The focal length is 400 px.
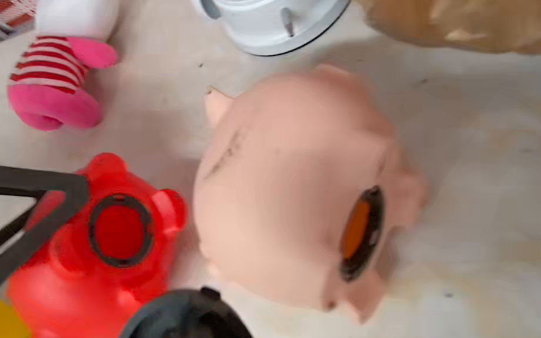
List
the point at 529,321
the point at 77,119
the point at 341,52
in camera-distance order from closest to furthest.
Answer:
the point at 529,321 < the point at 341,52 < the point at 77,119

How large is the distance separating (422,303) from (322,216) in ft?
0.304

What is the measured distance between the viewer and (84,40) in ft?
1.271

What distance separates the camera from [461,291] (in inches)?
9.15

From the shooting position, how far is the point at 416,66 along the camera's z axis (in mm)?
286

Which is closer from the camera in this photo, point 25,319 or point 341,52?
point 25,319

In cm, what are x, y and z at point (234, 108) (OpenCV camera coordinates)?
(-2.0, -3.1, 21.0)

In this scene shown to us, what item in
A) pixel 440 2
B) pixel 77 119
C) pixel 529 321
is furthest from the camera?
pixel 77 119

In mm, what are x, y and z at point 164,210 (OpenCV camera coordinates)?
(-73, 26, 262)

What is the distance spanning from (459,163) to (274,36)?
156mm

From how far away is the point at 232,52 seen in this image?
35.8 cm

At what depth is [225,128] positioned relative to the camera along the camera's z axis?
0.208 m

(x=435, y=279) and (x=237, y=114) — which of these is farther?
(x=435, y=279)

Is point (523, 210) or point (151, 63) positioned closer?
point (523, 210)

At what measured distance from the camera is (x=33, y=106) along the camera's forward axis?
1.186 feet

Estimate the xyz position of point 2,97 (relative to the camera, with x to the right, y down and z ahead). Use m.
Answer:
(-0.405, -0.100, 0.520)

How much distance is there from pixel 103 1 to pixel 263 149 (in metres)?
0.317

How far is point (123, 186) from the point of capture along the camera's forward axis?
24.9 centimetres

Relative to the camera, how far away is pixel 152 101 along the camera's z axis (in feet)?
1.240

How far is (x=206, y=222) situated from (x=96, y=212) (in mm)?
79

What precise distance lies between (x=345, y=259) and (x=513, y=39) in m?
0.104

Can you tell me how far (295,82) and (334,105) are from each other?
0.023 m

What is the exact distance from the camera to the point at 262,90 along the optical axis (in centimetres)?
20.5
